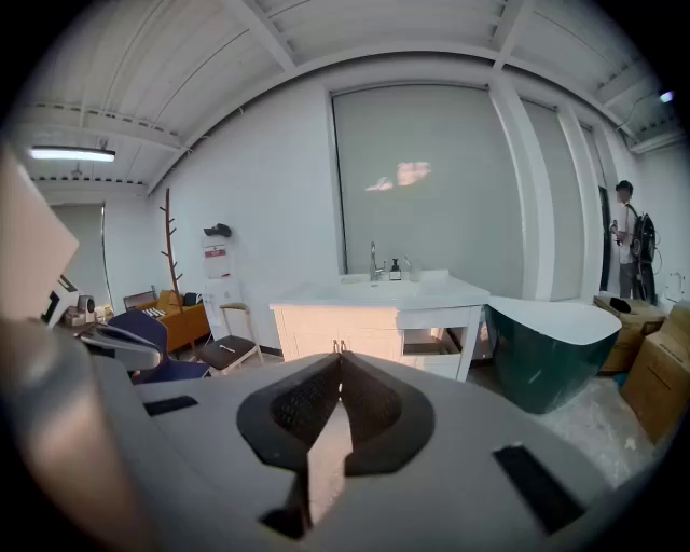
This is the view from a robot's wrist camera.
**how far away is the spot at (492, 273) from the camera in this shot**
Approximately 105.6 cm.

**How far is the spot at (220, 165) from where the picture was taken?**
Approximately 136.4 cm.

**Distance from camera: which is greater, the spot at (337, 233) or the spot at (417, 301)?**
The spot at (337, 233).

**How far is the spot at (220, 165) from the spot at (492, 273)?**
Approximately 288.1 cm.

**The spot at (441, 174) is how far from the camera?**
Approximately 105.4 cm.

